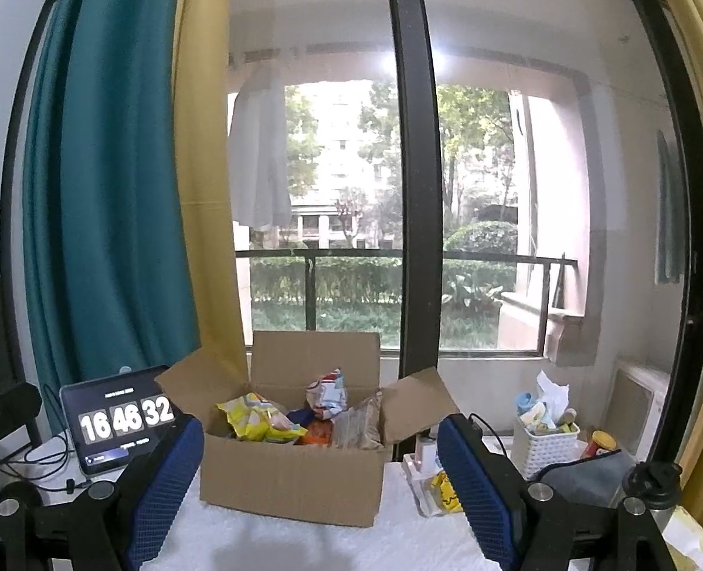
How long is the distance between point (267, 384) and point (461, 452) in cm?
64.7

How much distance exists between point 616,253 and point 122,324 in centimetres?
230.6

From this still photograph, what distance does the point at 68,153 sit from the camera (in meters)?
0.517

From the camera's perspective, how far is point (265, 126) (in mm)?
1316

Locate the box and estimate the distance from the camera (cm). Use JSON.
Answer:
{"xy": [294, 478], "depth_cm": 43.8}

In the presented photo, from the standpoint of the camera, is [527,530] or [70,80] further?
[70,80]

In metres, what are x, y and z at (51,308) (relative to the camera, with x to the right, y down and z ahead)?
(-0.621, 0.032, 0.561)

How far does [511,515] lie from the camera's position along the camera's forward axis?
0.221ft

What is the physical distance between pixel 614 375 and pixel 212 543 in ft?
7.855

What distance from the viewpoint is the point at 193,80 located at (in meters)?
0.509

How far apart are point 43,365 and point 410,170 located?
33.49 inches

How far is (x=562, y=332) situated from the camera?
74.84 inches

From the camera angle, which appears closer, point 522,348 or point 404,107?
point 404,107

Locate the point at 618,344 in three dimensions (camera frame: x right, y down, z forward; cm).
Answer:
(169.8, 32.0, 180.2)

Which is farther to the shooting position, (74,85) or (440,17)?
(440,17)

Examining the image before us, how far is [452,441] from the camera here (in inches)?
3.97

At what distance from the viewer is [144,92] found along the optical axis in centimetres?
50.4

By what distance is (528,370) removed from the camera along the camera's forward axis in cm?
199.6
